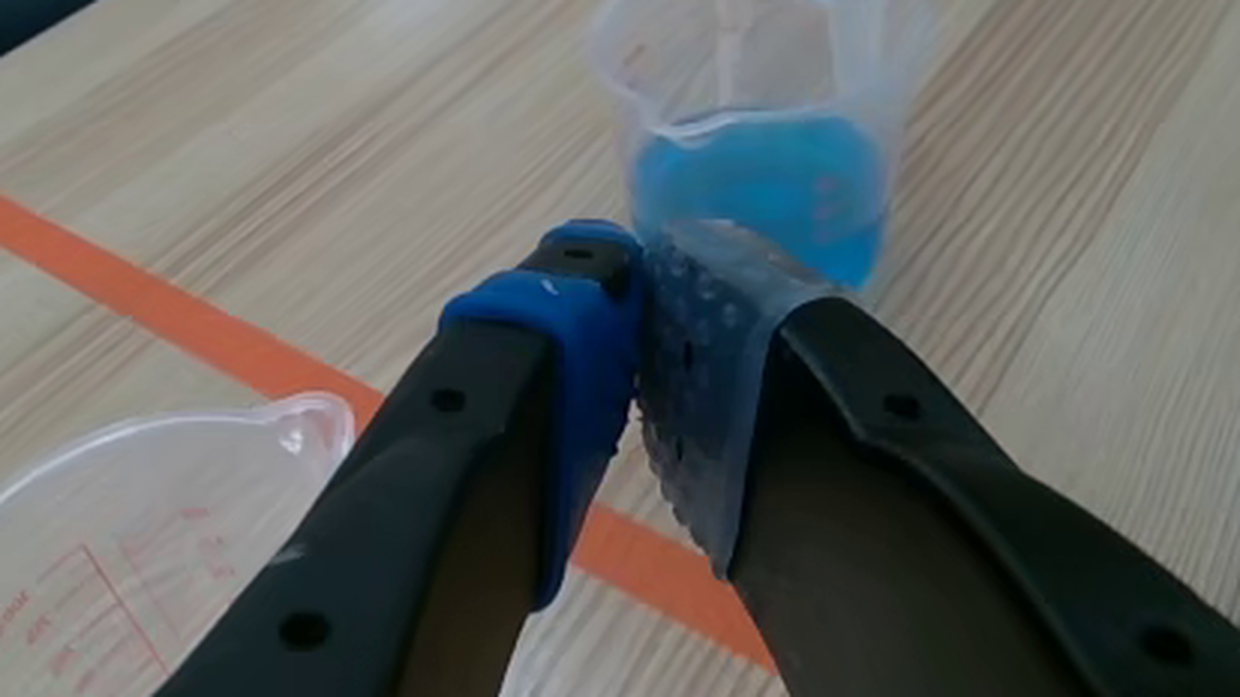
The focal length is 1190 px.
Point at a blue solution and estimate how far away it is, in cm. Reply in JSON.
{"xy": [800, 184], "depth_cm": 31.0}
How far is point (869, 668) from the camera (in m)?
0.08
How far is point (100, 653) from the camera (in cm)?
23.7
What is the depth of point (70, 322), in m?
0.41
